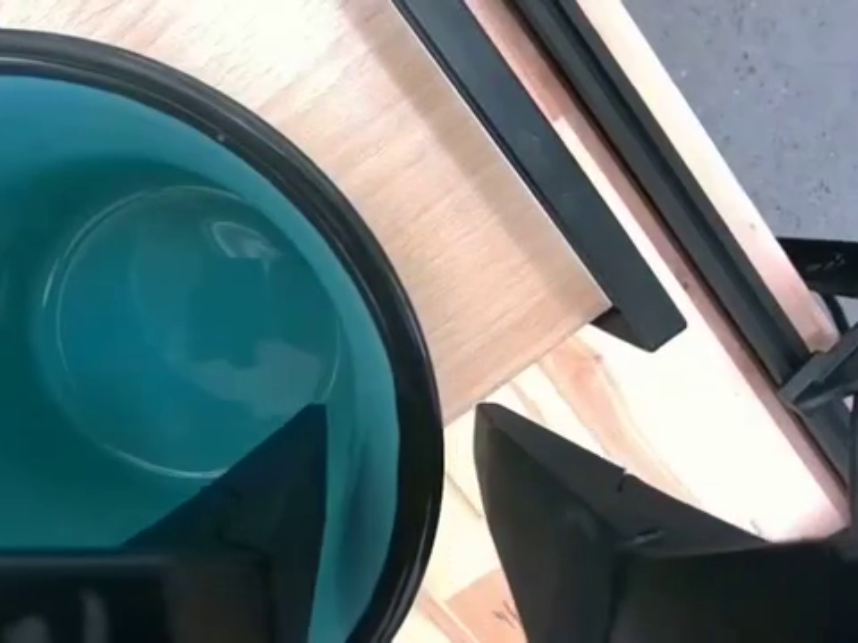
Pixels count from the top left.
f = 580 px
Is the large teal mug leftward or rightward of the gripper? -> left
How far away along the pointing direction is the large teal mug from the gripper fingertips (cm)? Number only. -> 6.6
How far above or below the gripper's pointing line does the large teal mug sit in the in-hand camera (cm)? -> up: 1.0
